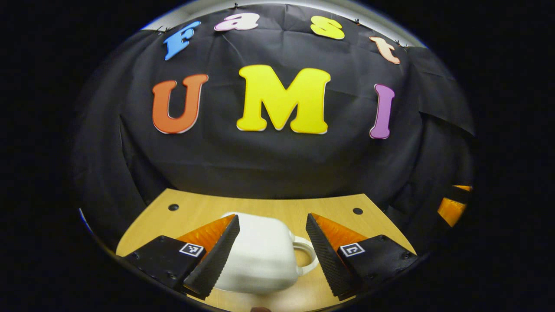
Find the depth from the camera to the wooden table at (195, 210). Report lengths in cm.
44.4 cm
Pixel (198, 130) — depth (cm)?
47.4 cm
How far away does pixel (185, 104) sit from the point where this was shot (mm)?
435 mm
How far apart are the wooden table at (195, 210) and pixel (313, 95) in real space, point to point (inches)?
26.7 in
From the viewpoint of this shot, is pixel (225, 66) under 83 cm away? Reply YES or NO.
YES
